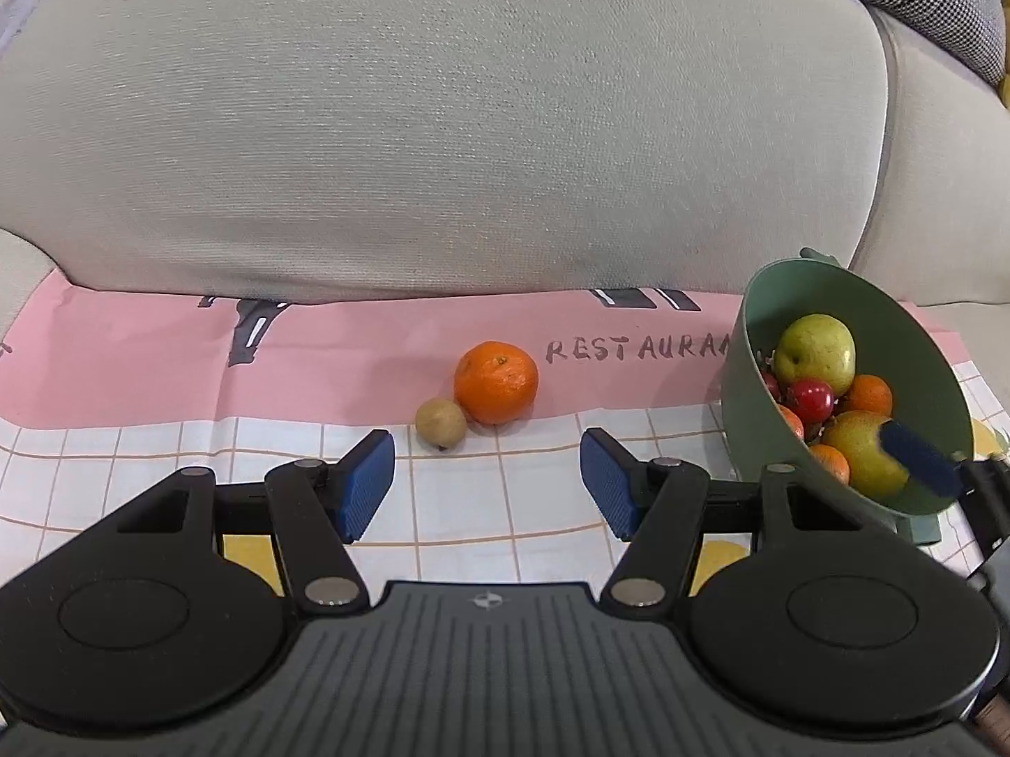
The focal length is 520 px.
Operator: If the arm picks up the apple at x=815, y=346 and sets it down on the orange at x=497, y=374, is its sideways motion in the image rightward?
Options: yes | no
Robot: no
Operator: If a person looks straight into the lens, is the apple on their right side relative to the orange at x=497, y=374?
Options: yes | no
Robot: no
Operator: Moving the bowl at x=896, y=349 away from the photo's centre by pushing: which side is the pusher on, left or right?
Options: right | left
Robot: left
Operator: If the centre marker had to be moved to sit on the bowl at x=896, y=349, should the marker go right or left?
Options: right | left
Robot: right
